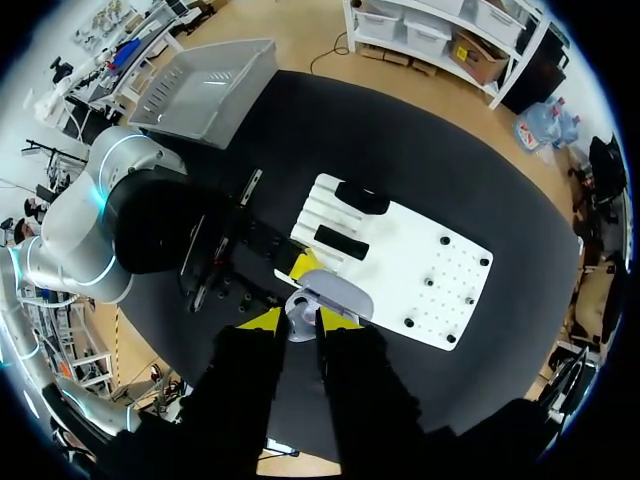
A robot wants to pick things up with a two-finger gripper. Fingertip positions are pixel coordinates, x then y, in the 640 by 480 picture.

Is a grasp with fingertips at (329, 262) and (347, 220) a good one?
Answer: Yes

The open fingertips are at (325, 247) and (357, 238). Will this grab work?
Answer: No

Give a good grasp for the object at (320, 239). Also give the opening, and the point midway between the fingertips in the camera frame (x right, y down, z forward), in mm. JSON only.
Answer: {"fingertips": [[334, 258], [347, 227]], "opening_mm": 42, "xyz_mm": [42, 12, 265]}

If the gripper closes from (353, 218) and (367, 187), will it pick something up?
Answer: Yes

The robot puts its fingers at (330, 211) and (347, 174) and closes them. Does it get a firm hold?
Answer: Yes

